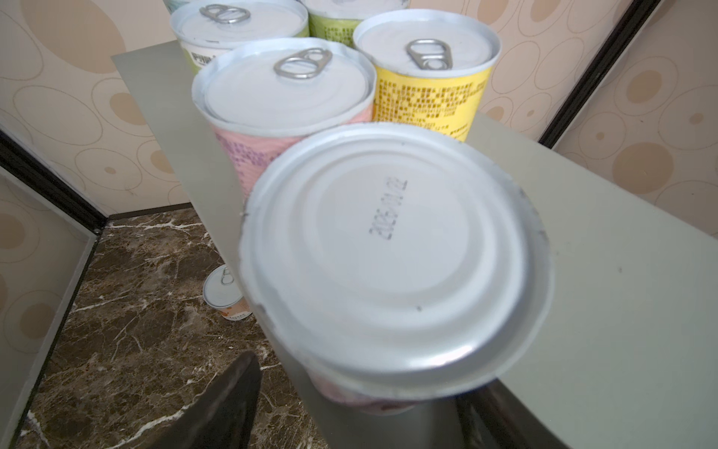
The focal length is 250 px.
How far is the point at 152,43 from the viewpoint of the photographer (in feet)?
1.286

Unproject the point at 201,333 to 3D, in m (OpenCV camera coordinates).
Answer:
(-0.270, 0.178, 0.439)

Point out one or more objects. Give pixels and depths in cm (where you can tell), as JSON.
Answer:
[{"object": "inverted tin", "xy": [392, 253]}, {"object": "orange-labelled tin", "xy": [223, 293], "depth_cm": 41.8}, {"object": "pink tin", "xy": [283, 89], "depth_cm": 10.2}]

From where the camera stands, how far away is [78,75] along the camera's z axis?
400mm

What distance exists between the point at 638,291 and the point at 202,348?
0.526 meters

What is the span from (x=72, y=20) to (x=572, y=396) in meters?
0.638

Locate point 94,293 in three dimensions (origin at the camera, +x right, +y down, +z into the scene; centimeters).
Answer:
(-49.7, 12.2, 47.7)

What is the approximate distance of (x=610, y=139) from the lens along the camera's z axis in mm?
604

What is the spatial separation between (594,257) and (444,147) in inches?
4.31

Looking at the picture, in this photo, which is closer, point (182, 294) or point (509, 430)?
point (509, 430)

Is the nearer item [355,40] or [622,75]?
[355,40]

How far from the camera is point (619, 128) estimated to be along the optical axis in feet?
1.921

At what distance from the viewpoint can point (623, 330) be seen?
108 mm

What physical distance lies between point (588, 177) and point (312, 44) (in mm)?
183

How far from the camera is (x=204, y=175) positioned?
15.9 cm

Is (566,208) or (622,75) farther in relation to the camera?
(622,75)

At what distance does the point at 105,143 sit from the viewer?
1.593 feet

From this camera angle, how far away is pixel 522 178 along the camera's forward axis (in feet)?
0.526
